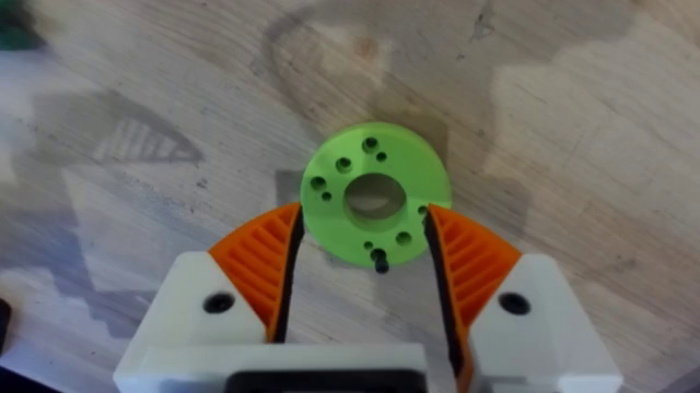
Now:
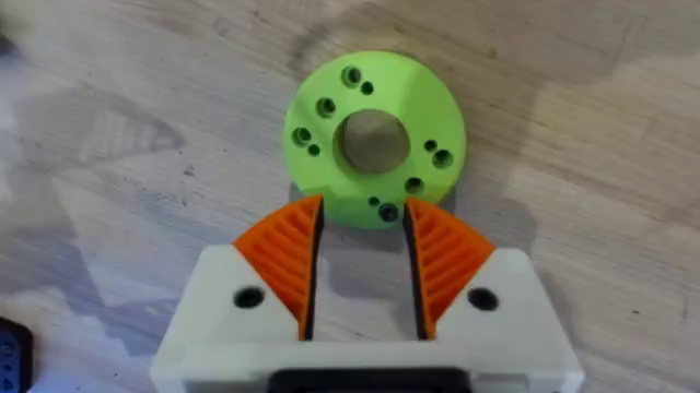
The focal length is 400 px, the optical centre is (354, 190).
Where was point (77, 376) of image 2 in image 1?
[52, 350]
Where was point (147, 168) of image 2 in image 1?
[161, 175]
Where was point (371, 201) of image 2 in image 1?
[366, 244]
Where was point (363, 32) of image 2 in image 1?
[380, 96]
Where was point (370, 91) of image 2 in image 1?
[383, 159]
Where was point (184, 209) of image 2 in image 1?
[191, 215]
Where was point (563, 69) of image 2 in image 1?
[532, 154]
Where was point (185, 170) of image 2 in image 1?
[198, 182]
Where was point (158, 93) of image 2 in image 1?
[185, 112]
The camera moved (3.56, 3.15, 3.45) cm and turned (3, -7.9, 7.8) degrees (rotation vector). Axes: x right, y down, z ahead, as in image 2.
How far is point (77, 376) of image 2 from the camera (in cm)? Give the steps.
In image 1: (52, 350)
Lens distortion: small
Corrected for the turn = (52, 350) rotated by (-3, 7.9, -7.8) degrees = (148, 394)
Shift in x = 148 − 77 = 71 px
Pixels from centre = 148 − 354 = -206 px
Depth = (focal length × move right − pixels from centre × move ahead) ÷ shift = (400 × 3.56 − (-206) × 3.45) ÷ 71 = (1424 − (-710.7)) ÷ 71 = 2134.7 ÷ 71 = 30.1 cm
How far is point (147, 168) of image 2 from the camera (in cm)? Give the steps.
In image 1: (161, 175)
Lens distortion: small
Corrected for the turn = (161, 175) rotated by (-3, 7.9, -7.8) degrees = (226, 217)
Shift in x = 226 − 147 = 79 px
Pixels from centre = 226 − 354 = -128 px
Depth = (focal length × move right − pixels from centre × move ahead) ÷ shift = (400 × 3.56 − (-128) × 3.45) ÷ 79 = (1424 − (-441.6)) ÷ 79 = 1865.6 ÷ 79 = 23.6 cm
